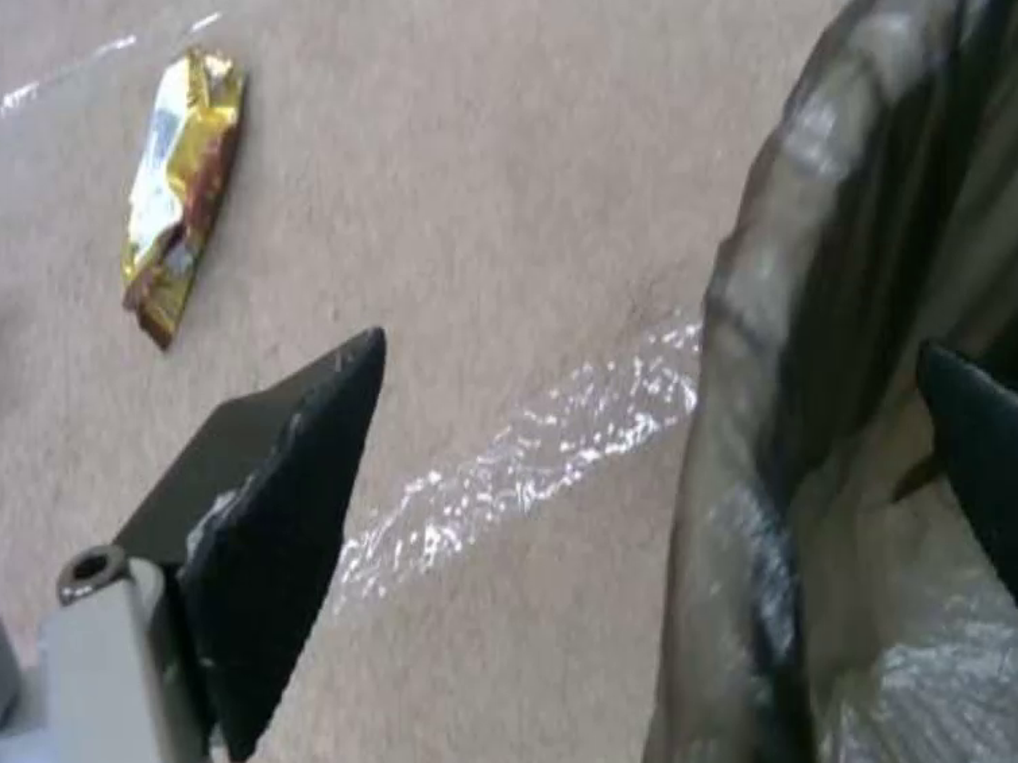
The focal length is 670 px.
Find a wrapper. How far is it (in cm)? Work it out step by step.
Position in the image: (193, 128)
Opposite edges: (133, 185), (217, 207)
Size in pixels = sqrt((217 - 133)^2 + (207 - 185)^2) = 87 px
Physical size: about 6.1 cm
Depth = focal length * physical size / size in pixels = 670 * 6.1 / 87 = 47.0 cm
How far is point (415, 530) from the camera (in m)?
0.366
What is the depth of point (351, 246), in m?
0.439
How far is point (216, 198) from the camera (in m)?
0.462
